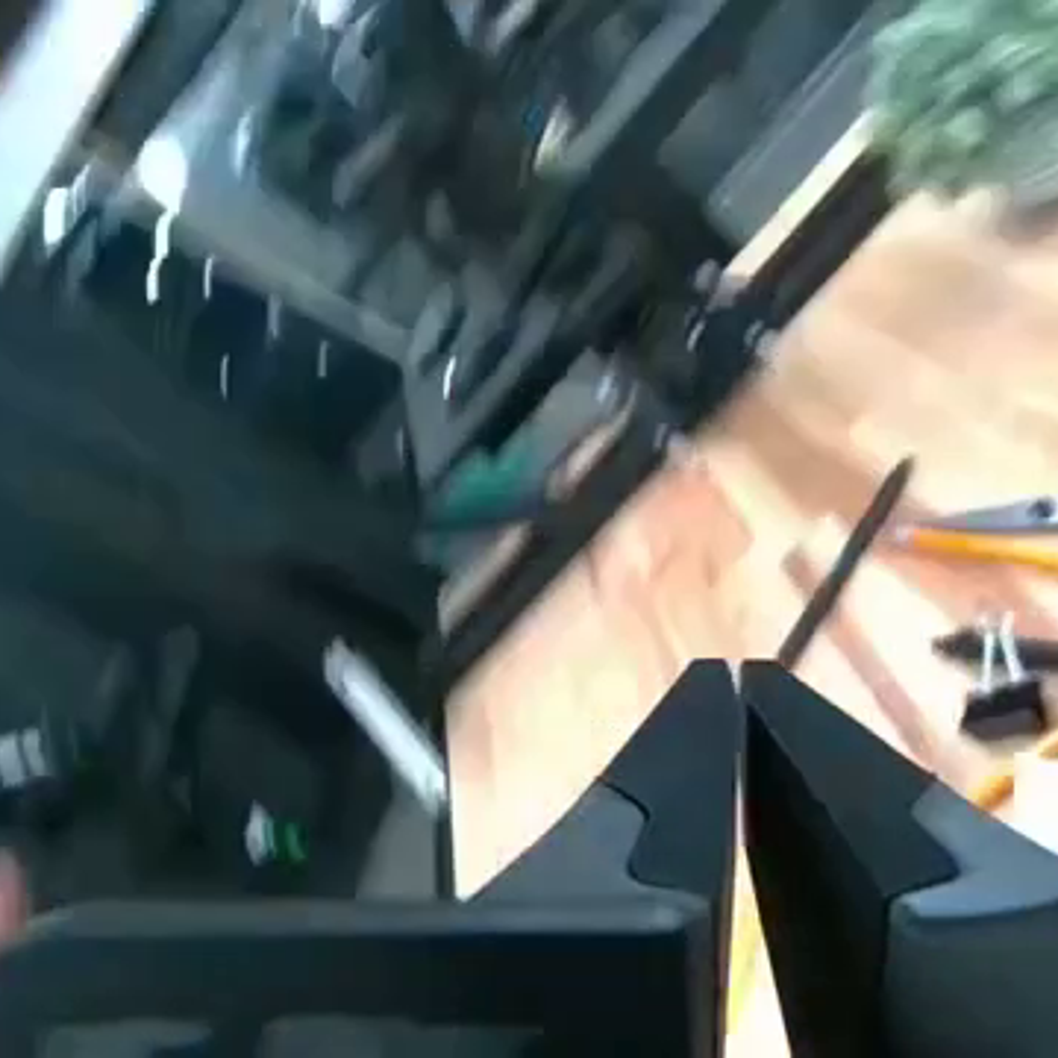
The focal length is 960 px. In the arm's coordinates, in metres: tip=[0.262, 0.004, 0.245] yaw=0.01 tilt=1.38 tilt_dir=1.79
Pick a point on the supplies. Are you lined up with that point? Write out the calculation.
Supplies: pixel (809, 621)
Spot straight below the gripper: right of the image
Error right in the image ≈ -0.146 m
Error up in the image ≈ 0.306 m
Image right, in the arm's axes = (cos(yaw), sin(yaw)) = (cos(0.01), sin(0.01)) = (1.000, 0.010)
Image up, in the arm's axes = (-sin(yaw), cos(yaw)) = (-0.010, 1.000)
Move = error right × image right + error up × image up = -0.146 × (1.000, 0.010) + 0.306 × (-0.010, 1.000) = (-0.149, 0.305) m
New position = tip + move = (0.262, 0.004) + (-0.149, 0.305) = (0.113, 0.309) m
Distance to move = √((-0.149)² + 0.305²) = 0.339 m
Lined up (within 0.02 m)? 0.339 ≥ 0.02, so no
